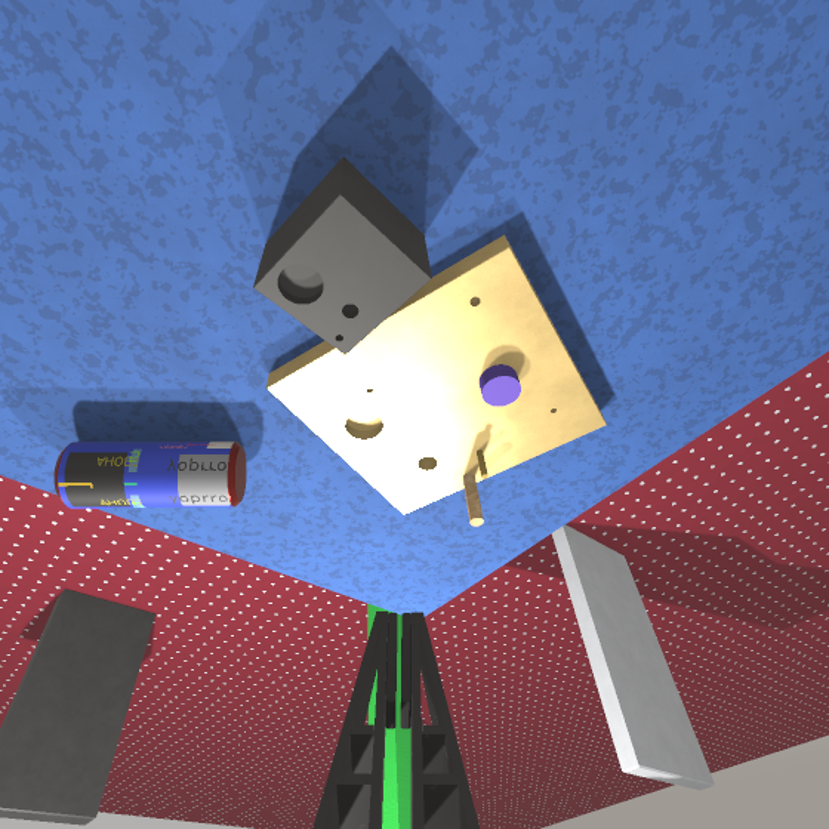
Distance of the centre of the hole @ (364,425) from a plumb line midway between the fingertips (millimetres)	182 millimetres
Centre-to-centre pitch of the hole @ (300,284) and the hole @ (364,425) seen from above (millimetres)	150 millimetres
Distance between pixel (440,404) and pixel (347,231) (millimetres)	175 millimetres
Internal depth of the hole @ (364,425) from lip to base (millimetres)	10 millimetres
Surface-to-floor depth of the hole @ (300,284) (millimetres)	7 millimetres
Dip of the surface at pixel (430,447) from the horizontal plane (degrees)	0 degrees
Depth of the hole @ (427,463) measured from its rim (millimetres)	10 millimetres
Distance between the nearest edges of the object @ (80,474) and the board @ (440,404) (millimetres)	59 millimetres
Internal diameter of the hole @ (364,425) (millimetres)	30 millimetres
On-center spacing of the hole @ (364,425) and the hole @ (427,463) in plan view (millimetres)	70 millimetres
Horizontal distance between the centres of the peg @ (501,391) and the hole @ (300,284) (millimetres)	168 millimetres
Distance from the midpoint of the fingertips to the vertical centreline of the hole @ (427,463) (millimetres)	231 millimetres
